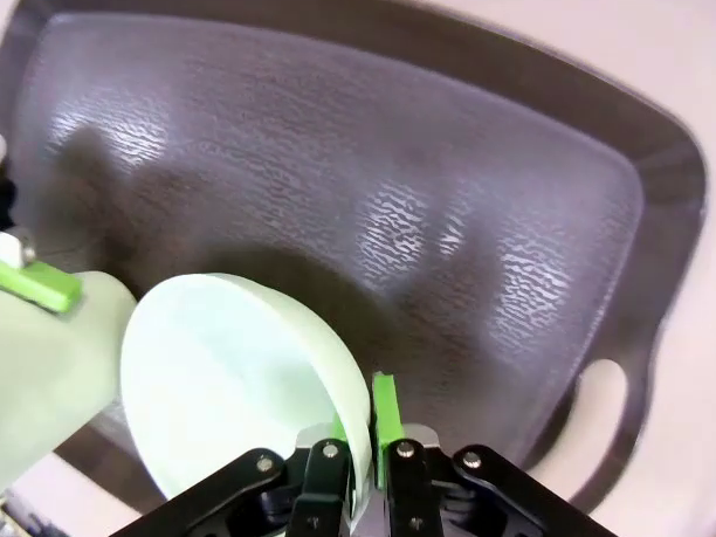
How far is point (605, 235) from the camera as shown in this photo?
0.519 ft

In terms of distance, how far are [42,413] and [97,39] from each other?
7.74 inches

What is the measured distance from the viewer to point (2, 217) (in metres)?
0.127

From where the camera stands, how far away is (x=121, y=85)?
0.606ft

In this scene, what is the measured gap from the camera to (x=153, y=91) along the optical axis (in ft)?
0.596

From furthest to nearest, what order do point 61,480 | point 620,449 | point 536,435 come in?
1. point 61,480
2. point 536,435
3. point 620,449

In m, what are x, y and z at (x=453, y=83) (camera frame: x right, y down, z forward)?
(0.039, -0.075, 0.159)

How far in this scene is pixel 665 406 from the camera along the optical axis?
0.548 ft

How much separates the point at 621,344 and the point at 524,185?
7.8cm

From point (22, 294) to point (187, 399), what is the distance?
0.083 meters

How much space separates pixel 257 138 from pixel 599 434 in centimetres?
21.2

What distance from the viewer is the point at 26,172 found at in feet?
0.677

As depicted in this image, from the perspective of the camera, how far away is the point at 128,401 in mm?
157

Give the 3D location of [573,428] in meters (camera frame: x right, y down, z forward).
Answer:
(0.102, 0.075, 0.173)

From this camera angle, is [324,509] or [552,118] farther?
[552,118]

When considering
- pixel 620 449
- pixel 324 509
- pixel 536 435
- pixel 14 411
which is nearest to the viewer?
pixel 324 509

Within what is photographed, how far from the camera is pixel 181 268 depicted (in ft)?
0.636

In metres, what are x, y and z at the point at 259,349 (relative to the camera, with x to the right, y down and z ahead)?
(-0.038, 0.031, 0.158)

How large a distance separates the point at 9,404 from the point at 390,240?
0.162m

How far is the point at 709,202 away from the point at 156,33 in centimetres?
28.2

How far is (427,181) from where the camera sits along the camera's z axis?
16.7 cm

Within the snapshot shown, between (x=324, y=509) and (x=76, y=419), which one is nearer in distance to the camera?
(x=324, y=509)

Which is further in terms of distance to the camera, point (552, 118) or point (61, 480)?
point (61, 480)
